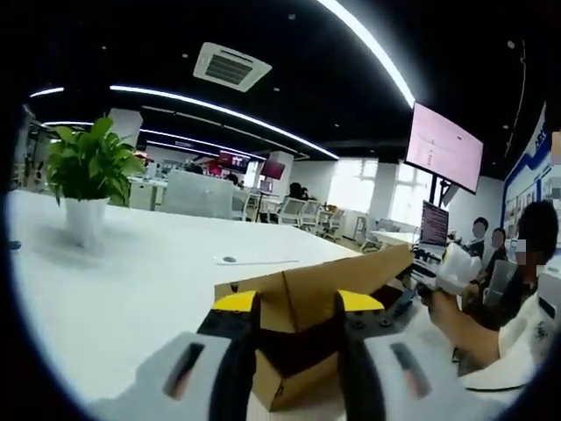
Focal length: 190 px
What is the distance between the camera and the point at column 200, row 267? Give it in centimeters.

41.5cm

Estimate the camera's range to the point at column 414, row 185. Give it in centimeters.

415.2cm

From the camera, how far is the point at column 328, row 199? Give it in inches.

228.9in

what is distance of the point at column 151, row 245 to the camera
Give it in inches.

16.9in

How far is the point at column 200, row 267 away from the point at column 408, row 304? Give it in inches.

22.8in

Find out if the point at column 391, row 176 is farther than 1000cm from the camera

No

